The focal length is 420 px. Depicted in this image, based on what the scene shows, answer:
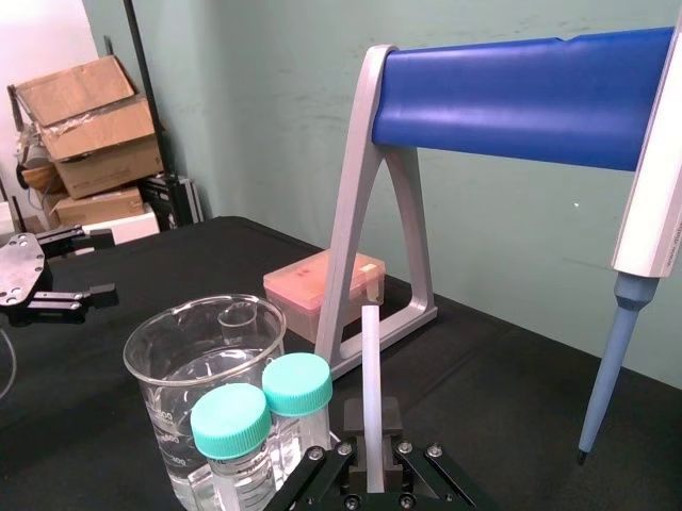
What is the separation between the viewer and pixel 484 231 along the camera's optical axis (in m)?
0.754

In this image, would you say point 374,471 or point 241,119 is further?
point 241,119

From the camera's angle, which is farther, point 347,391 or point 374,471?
point 347,391

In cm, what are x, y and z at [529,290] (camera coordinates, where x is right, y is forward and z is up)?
(31.9, 72.6, -4.8)

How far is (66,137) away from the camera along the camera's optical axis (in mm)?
1533

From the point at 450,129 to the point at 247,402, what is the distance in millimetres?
213

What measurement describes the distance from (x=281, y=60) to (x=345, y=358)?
0.900 meters

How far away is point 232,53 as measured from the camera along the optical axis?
1.199m

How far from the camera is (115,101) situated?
63.39 inches

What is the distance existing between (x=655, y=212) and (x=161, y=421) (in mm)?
264

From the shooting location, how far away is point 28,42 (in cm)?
203.0

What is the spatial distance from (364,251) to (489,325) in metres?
0.593

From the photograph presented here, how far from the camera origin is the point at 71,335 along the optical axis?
0.482 m

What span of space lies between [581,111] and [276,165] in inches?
42.32

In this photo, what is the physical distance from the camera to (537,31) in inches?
22.99

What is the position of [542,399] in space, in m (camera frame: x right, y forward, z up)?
(0.165, 0.347, -0.115)

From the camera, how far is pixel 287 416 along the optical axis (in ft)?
0.651

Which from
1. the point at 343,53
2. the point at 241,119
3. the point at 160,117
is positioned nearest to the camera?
the point at 343,53

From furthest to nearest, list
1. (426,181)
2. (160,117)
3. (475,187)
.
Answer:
(160,117)
(426,181)
(475,187)

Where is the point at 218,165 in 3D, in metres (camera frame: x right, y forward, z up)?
(-0.457, 1.519, 0.351)

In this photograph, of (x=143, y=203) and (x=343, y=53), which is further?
(x=143, y=203)

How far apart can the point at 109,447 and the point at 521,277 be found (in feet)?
2.121

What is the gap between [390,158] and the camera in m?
0.365
